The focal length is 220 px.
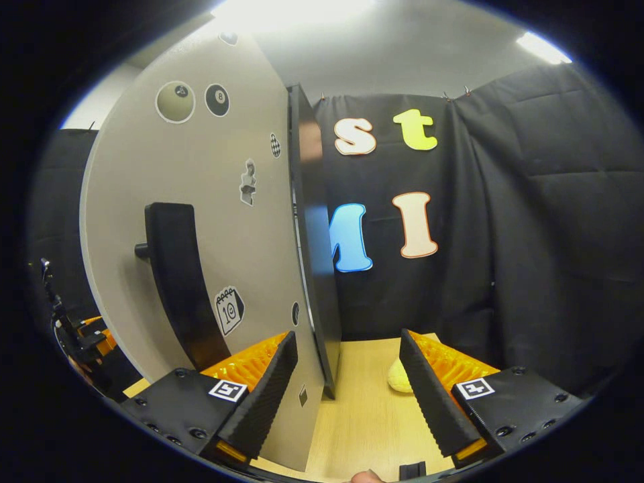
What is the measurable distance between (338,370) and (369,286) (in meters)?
0.381

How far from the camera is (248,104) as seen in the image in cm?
20.2

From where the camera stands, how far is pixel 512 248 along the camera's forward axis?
553 millimetres

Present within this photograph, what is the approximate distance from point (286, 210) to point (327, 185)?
51.2 cm

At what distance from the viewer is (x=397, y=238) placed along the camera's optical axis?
79.0 centimetres

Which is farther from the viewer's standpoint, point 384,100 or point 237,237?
point 384,100

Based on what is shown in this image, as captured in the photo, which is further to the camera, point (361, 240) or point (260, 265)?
point (361, 240)

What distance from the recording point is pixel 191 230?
0.127m

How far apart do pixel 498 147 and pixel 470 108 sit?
317 mm

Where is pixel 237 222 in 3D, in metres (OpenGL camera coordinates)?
(-0.081, 0.021, -0.193)

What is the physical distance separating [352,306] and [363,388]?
0.372 meters

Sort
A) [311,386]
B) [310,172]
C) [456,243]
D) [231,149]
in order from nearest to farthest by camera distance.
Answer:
[231,149] < [311,386] < [310,172] < [456,243]

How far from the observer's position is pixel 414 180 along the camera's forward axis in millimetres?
791

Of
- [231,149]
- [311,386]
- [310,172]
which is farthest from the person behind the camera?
[310,172]

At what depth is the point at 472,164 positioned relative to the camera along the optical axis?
2.305 ft

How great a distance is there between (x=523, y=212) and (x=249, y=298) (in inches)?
34.08

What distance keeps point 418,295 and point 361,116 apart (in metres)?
0.957

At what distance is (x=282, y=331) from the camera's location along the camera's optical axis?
25.8 centimetres

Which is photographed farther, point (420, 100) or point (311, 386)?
point (420, 100)

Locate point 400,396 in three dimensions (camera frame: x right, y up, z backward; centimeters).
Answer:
(20.3, -49.5, -42.1)

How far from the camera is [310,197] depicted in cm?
44.5

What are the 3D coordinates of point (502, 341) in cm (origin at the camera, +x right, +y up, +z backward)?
(71.6, -46.4, -53.6)

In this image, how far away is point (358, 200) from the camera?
806 millimetres
